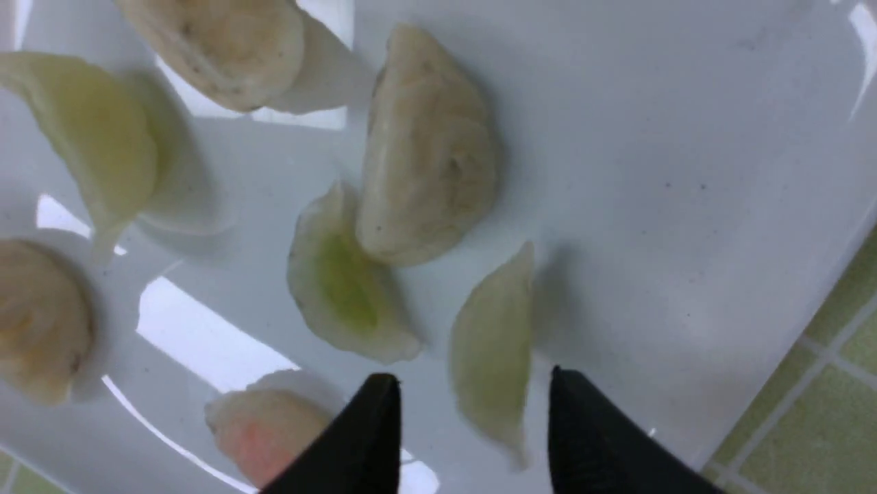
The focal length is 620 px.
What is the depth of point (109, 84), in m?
0.159
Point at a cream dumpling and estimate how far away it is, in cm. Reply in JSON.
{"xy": [428, 151], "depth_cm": 14.5}
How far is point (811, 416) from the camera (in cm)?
15.4
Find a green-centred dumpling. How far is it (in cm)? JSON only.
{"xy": [339, 288], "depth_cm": 15.8}
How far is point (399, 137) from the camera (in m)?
0.145
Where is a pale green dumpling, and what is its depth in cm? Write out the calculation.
Position in the image: (493, 343)
Edge pixels: (449, 350), (530, 354)
Size in pixels = √((530 - 449)² + (354 - 350)²) = 81 px
Physical size ≈ 2.1 cm
Depth = focal length · physical size / size in pixels = 620 · 2.1 / 81 = 16.1 cm
